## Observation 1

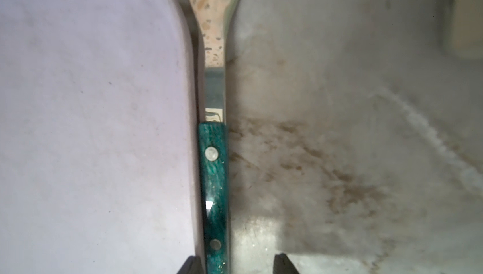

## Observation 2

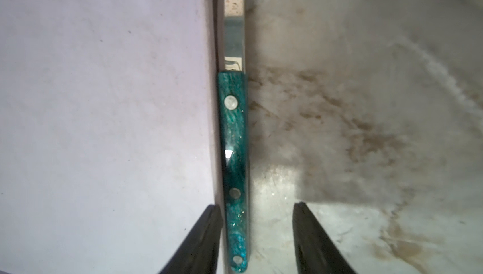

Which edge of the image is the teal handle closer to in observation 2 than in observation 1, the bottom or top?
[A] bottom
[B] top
[B] top

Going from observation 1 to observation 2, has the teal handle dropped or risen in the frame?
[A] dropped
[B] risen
[B] risen

